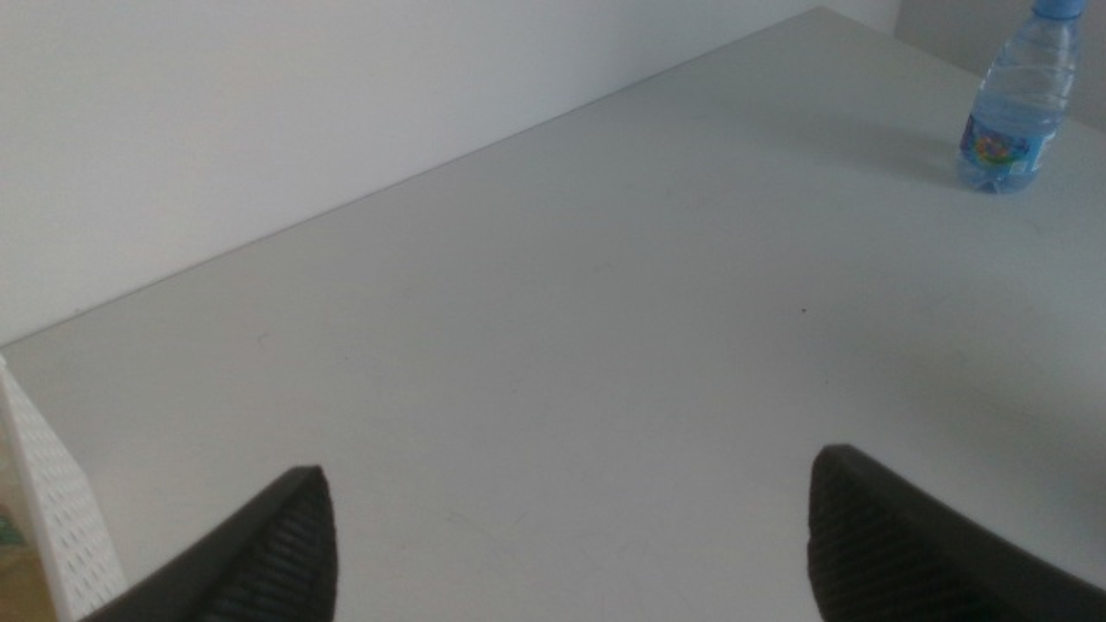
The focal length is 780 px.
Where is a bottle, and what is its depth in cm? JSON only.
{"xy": [1020, 109], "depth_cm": 59.7}
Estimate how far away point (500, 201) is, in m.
0.707
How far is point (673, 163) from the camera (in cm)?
72.3
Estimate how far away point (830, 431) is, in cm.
50.6
